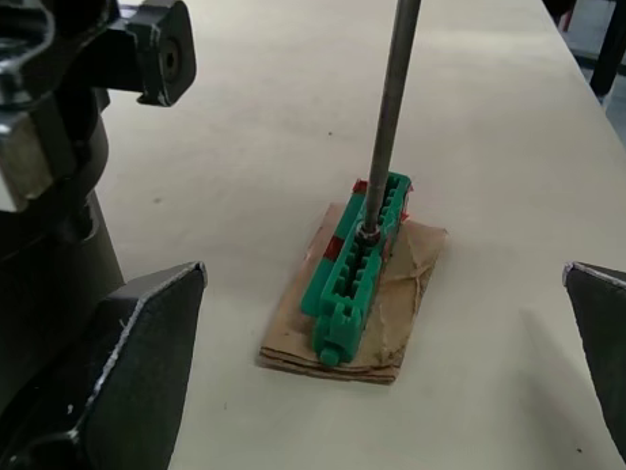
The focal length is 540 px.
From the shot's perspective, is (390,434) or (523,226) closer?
(390,434)

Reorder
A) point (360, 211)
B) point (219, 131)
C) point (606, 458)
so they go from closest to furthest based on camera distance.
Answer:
point (606, 458) → point (360, 211) → point (219, 131)

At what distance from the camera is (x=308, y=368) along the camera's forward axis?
10.1cm

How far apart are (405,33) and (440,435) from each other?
0.223ft

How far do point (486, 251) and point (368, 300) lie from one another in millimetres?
38

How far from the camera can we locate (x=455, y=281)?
118mm

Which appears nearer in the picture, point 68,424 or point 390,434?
point 68,424

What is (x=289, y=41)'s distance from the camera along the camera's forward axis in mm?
216

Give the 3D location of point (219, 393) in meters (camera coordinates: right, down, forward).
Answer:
(-0.017, 0.029, 0.099)

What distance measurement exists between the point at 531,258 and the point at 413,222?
29mm

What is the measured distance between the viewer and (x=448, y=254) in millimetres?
124

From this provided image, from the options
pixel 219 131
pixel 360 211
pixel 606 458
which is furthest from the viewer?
pixel 219 131

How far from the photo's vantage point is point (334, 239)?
4.53 inches

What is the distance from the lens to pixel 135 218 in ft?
0.438

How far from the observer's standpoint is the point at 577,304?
0.294 ft

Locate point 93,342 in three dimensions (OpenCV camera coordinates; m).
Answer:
(-0.028, 0.014, 0.068)

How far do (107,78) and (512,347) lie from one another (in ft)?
0.283

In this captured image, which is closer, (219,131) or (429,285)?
(429,285)

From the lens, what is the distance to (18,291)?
76 millimetres

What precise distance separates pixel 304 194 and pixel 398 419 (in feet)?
0.214

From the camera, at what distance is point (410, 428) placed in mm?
93

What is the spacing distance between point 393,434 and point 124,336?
50mm

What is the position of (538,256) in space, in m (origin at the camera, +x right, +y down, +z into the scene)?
(0.053, 0.005, 0.123)
